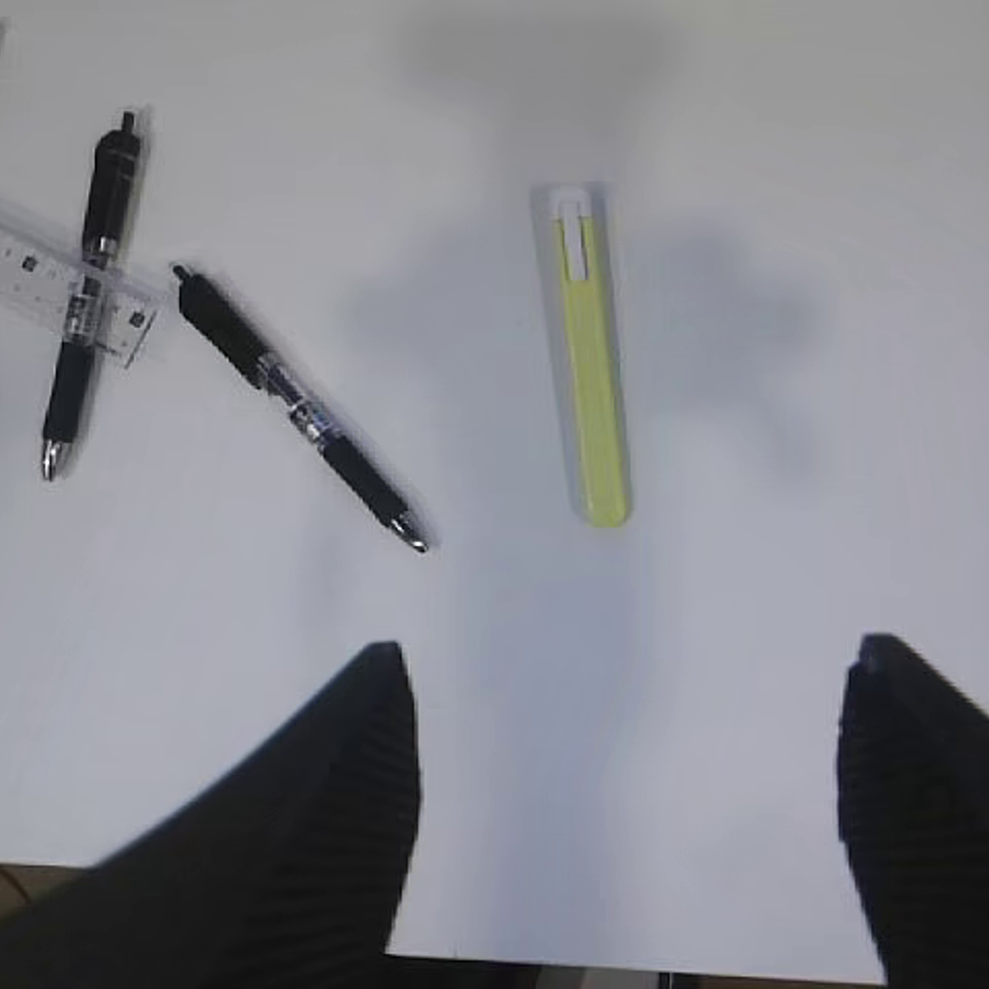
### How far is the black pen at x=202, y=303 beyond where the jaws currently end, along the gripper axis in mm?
283

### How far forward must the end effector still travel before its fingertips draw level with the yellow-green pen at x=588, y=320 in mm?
263

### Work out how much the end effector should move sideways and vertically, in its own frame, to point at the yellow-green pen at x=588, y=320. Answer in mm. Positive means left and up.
[+7, -36]

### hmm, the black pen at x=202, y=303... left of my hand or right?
left

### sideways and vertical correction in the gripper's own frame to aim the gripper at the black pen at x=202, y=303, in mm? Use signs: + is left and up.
[+155, -35]

